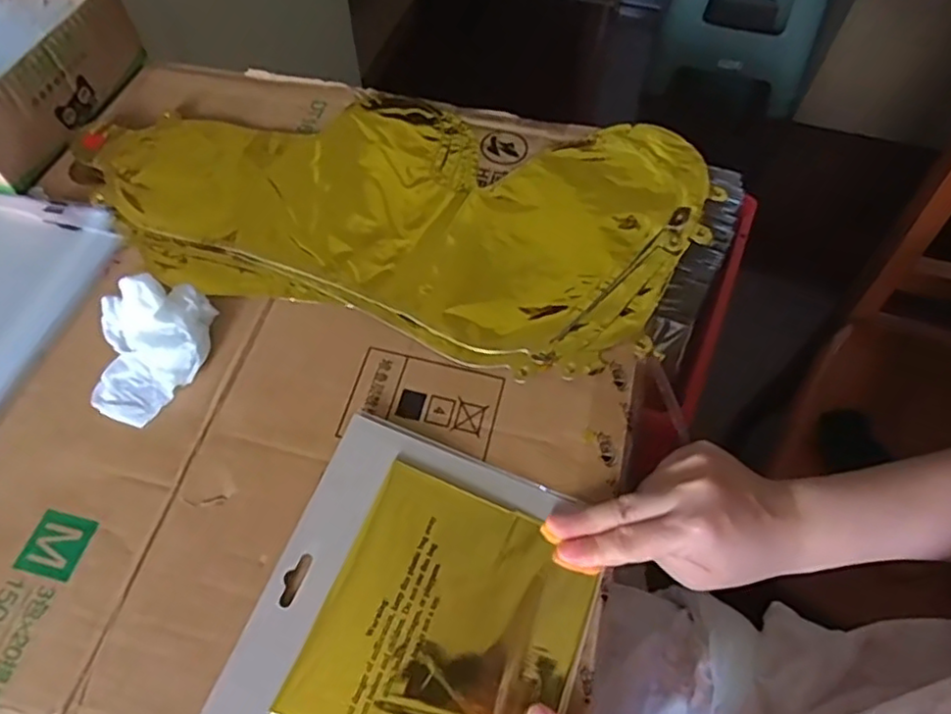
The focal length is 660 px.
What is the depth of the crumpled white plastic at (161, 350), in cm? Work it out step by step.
Edge pixels: (142, 273), (142, 428)
Real span ≈ 9.4 cm
Apparent span = 428 - 273 = 155 px
Depth = focal length · real span / apparent span = 660 · 9.4 / 155 = 40.0 cm
